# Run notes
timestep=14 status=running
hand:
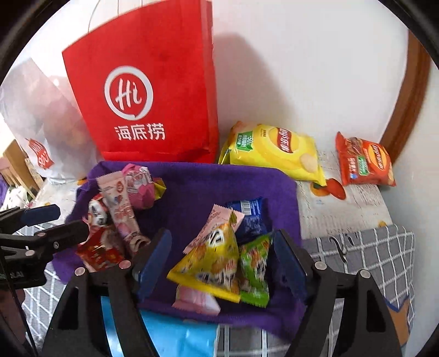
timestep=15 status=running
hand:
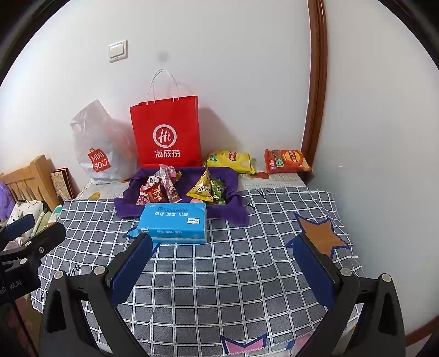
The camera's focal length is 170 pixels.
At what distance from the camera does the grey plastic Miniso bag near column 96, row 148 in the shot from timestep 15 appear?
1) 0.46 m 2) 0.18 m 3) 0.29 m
1) 0.46 m
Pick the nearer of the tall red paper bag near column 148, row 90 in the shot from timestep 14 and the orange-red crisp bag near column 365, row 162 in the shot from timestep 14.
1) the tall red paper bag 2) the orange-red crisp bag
1) the tall red paper bag
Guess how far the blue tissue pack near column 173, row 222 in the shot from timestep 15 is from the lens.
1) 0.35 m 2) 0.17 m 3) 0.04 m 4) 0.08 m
1) 0.35 m
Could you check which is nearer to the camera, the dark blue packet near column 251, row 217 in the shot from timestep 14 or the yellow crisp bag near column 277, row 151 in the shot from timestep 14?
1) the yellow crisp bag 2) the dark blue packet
2) the dark blue packet
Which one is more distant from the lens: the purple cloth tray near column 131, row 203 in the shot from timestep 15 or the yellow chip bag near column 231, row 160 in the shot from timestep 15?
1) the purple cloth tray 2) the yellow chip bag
2) the yellow chip bag
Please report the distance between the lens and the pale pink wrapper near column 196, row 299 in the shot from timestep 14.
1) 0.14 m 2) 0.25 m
1) 0.14 m
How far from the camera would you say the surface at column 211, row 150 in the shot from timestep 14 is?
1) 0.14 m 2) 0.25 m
2) 0.25 m
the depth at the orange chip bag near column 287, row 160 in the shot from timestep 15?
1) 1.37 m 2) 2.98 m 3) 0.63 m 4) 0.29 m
3) 0.63 m
